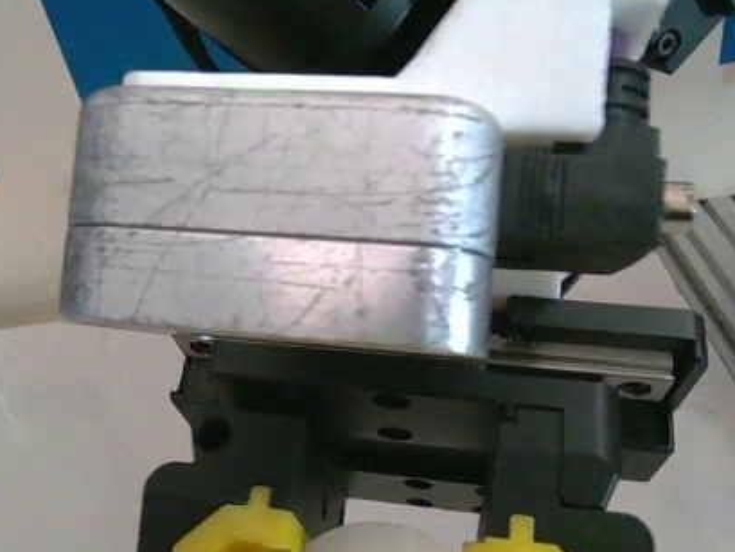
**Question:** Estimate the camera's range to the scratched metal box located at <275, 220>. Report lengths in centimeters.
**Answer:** 6.3 centimeters

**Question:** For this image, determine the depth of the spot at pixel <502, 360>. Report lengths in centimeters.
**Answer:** 12.0 centimeters

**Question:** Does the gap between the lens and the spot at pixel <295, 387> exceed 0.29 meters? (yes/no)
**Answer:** no

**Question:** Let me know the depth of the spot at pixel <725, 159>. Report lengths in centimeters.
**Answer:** 64.0 centimeters

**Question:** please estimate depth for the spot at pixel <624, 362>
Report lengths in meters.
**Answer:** 0.119 meters

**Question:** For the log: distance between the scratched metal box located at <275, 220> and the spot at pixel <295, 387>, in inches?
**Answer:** 2.5 inches

